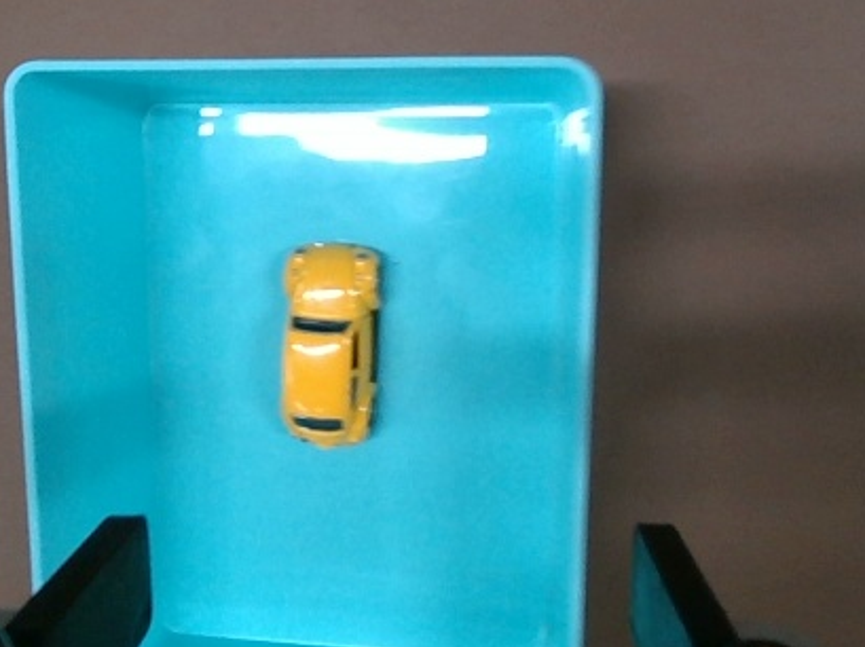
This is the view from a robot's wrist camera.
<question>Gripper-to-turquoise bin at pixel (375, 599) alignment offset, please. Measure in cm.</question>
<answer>left: 2.9 centimetres and down: 15.0 centimetres</answer>
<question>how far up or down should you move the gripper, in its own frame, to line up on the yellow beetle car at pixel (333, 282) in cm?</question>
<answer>up: 3.1 centimetres</answer>
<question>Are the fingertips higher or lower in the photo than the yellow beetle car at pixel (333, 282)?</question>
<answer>lower</answer>
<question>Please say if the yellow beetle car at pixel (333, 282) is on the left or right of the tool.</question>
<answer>left</answer>
